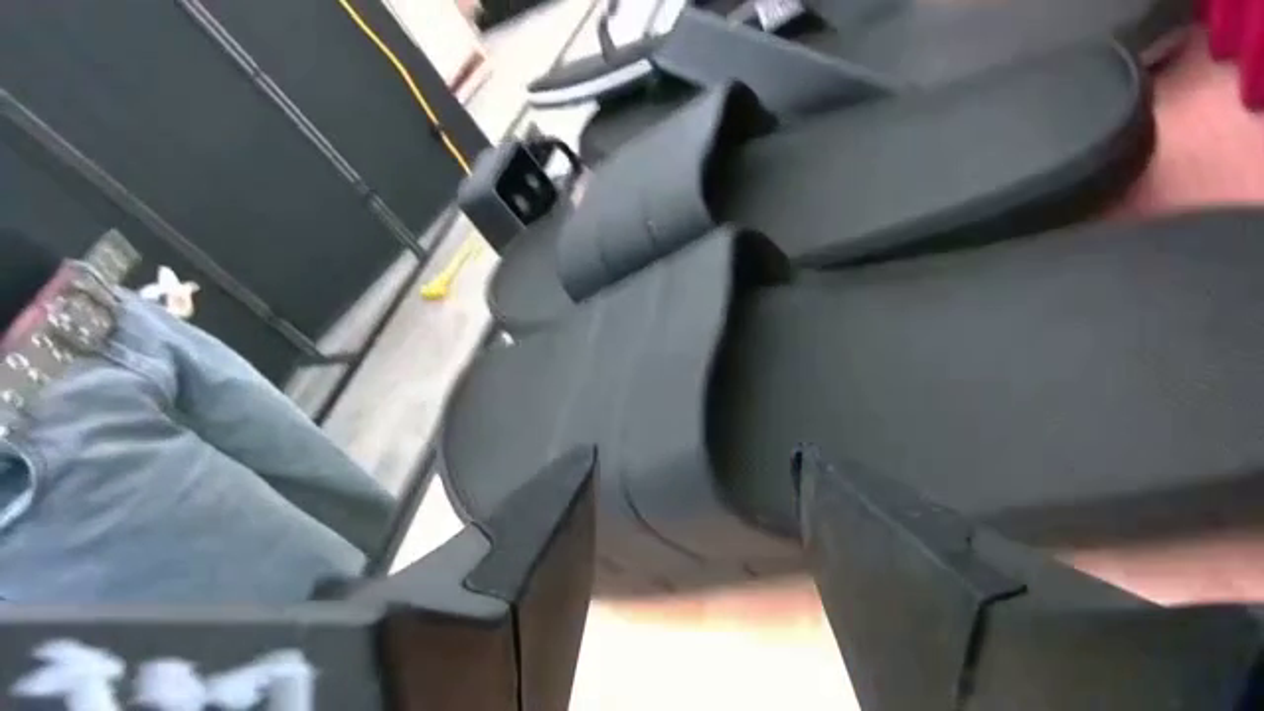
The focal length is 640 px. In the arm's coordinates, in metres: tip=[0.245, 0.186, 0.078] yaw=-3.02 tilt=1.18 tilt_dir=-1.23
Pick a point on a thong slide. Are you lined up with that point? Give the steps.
Thong slide: at (968, 164)
Spot straight below the gripper: (820, 621)
Offset right in the picture ~ 0.084 m
Offset up in the picture ~ 0.142 m
Picture right, in the arm's axes = (cos(yaw), sin(yaw)) = (cos(-3.02), sin(-3.02)) = (-0.993, -0.121)
Picture up, in the arm's axes = (-sin(yaw), cos(yaw)) = (0.121, -0.993)
Move = offset right * picture right + offset up * picture up = 0.084 * (-0.993, -0.121) + 0.142 * (0.121, -0.993) = (-0.066, -0.151) m
New position = tip + move = (0.245, 0.186) + (-0.066, -0.151) = (0.179, 0.035) m
Length of the move = sqrt((-0.066)**2 + (-0.151)**2) = 0.165 m
Lined up (within 0.02 m)? 0.165 >= 0.02, so no
